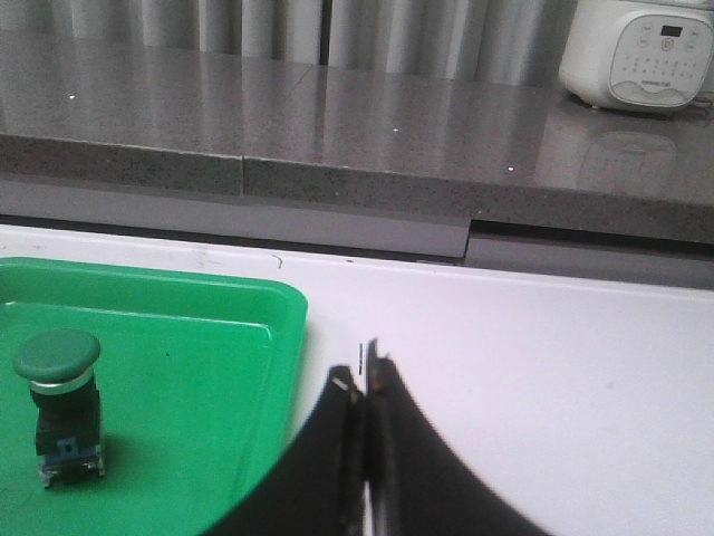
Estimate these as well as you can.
In this picture, how far from the camera is the point at (334, 241), in meters?
0.568
Which sits in front relative to the camera, the point at (179, 154) or the point at (581, 21)?
point at (179, 154)
If I'm looking through this camera, how far away is the point at (422, 294), in meters?
0.508
Where along the depth axis is the point at (38, 245), counting from the camera, in meters?
0.524
how far away is the point at (100, 207) from the camera in this shot
(in meters)
0.552
Guess how far the point at (563, 206) is from the lens. (in meters)
0.525
Find the real distance, not the image one, between the point at (581, 21) and the point at (422, 294). (in meters)
0.673
